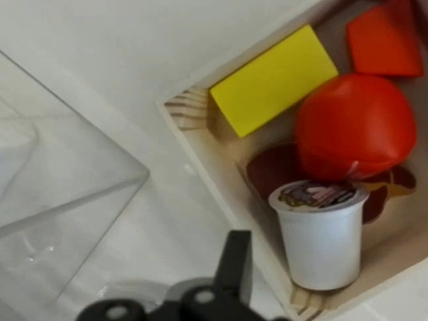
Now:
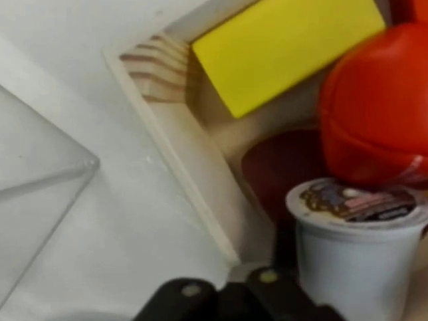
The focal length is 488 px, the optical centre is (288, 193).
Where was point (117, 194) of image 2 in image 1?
[161, 195]
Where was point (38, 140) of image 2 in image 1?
[108, 156]
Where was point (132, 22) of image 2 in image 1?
[176, 76]
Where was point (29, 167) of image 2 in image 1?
[101, 175]
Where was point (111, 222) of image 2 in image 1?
[156, 216]
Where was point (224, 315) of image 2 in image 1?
on the gripper
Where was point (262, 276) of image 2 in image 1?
on the gripper
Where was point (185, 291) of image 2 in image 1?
on the gripper
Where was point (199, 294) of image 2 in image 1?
on the gripper
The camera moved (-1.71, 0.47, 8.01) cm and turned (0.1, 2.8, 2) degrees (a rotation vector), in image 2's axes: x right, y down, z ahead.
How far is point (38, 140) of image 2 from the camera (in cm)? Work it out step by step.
Match in image 1: (108, 156)
Lens distortion: small
With the camera's turn undone = (108, 156) rotated by (-0.1, -2.8, -2) degrees = (79, 163)
Disparity in x = 79 - 38 = 41 px
Pixels from centre = 79 - 288 = -209 px
Depth = (focal length × move right - pixels from centre × move ahead) / disparity = (488 × (-1.71) - (-209) × 8.01) / 41 = (-834.48 - (-1674.09)) / 41 = 839.61 / 41 = 20.5 cm
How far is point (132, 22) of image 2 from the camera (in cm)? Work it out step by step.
Match in image 1: (176, 76)
Lens distortion: small
With the camera's turn undone = (176, 76) rotated by (-0.1, -2.8, -2) degrees = (147, 80)
Disparity in y = 80 - 22 = 58 px
Pixels from centre = 80 - 193 = -113 px
Depth = (focal length × move down - pixels from centre × move ahead) / disparity = (488 × 0.47 - (-113) × 8.01) / 58 = (229.36 - (-905.13)) / 58 = 1134.49 / 58 = 19.6 cm
